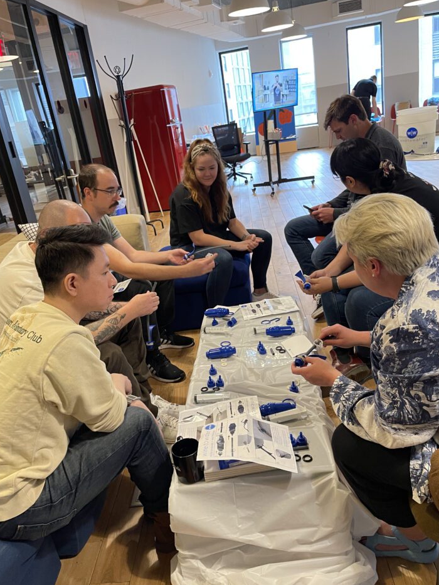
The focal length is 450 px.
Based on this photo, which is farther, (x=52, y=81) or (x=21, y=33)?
(x=52, y=81)

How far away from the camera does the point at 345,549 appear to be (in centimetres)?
132

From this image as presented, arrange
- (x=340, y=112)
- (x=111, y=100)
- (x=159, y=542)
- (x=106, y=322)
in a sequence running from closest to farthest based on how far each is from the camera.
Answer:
(x=159, y=542) → (x=106, y=322) → (x=340, y=112) → (x=111, y=100)

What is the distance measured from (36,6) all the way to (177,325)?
3618 millimetres

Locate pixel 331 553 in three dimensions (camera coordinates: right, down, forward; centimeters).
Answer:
(33, 76, 132)

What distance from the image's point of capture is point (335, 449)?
133cm

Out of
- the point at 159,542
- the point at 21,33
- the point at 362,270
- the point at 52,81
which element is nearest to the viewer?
the point at 362,270

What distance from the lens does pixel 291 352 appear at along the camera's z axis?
1.87m

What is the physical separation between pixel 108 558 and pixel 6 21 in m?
4.39

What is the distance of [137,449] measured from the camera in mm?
1409

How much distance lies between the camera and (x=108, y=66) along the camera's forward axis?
5.83 meters

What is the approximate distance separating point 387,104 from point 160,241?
27.5 feet

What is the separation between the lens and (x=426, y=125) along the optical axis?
373 cm

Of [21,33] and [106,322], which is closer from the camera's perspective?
[106,322]

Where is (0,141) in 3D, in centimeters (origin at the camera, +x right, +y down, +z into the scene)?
(-179, -123, 367)

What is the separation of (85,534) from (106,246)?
149cm

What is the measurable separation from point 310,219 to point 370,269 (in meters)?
2.06

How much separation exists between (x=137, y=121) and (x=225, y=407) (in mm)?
6051

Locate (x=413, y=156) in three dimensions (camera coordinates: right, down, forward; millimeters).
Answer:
(1663, -1166, 3836)

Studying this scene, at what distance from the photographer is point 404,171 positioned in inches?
87.6

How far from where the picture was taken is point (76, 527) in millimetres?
1323

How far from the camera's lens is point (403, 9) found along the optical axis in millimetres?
7507

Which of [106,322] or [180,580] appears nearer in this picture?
[180,580]
